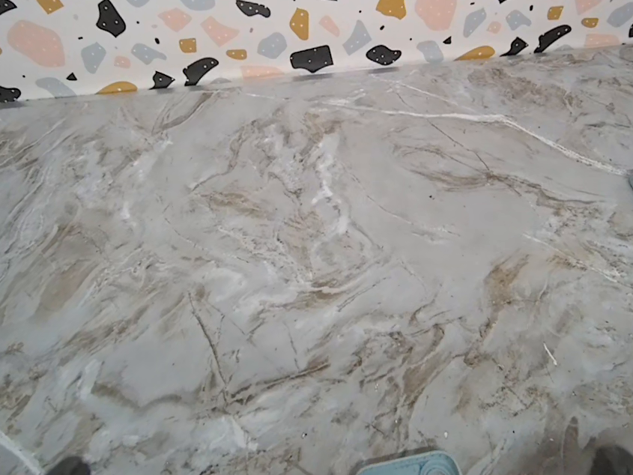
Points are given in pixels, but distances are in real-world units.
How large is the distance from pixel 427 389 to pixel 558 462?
0.328 ft

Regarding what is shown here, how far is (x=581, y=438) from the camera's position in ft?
1.210

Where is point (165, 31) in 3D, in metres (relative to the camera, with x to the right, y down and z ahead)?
(-0.185, -0.240, 0.618)

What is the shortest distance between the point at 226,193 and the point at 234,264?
87 mm

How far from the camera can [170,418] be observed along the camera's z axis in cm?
39.0

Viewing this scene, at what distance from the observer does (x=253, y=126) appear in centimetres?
59.1

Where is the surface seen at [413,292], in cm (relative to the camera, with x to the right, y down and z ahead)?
(8.7, 4.4, 44.7)

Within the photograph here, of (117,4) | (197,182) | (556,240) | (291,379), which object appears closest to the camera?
(291,379)

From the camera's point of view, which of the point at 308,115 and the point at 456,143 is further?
the point at 308,115

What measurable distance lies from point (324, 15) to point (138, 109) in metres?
0.258

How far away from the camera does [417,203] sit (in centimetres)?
51.1

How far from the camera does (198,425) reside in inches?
15.17

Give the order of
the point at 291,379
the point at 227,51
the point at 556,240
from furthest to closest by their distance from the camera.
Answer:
the point at 227,51 > the point at 556,240 > the point at 291,379

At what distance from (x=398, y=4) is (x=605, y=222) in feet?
1.165

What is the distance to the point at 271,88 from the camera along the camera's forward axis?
25.12 inches

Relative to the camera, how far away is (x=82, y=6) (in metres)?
0.583

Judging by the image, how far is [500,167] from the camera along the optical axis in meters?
0.538

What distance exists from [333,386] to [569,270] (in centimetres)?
23.9

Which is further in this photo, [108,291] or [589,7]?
[589,7]

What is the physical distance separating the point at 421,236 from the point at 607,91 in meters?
0.347

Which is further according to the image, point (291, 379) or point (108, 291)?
point (108, 291)

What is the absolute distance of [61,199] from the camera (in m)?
0.529

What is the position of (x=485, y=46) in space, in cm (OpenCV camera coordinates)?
(24.3, -25.7, 69.4)
